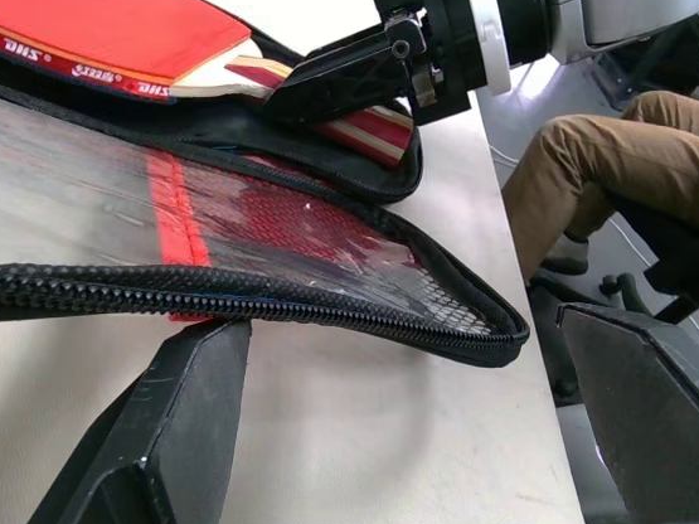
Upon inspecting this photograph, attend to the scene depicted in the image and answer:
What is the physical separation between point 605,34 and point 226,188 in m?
0.16

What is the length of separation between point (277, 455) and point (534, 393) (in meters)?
0.10

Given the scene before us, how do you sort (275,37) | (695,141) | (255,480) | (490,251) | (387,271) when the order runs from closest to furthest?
(255,480) < (387,271) < (490,251) < (275,37) < (695,141)

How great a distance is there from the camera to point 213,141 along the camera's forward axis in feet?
0.68

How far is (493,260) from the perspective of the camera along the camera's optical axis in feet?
0.79

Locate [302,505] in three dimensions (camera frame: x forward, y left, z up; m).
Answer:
(0.138, 0.013, -0.069)

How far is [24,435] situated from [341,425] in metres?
0.09

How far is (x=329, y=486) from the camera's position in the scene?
144 millimetres

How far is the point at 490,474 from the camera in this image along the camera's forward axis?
16.2 centimetres

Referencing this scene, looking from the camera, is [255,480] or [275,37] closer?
[255,480]

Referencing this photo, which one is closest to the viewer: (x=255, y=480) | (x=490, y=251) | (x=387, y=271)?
(x=255, y=480)

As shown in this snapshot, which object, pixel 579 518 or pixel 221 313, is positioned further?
pixel 579 518

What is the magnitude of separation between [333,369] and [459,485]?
5.5cm

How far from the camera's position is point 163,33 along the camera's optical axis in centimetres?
23.1

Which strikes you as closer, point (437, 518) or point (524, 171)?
point (437, 518)

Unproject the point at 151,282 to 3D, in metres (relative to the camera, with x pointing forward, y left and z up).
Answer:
(0.081, 0.032, -0.004)

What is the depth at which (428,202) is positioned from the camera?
254 millimetres

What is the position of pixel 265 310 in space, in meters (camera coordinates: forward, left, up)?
(0.091, 0.015, -0.009)

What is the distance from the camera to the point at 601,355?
88mm

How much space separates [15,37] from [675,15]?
0.807ft

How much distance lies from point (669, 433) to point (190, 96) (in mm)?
203

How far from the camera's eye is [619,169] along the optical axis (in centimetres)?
89.3

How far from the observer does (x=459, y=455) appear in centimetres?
16.3
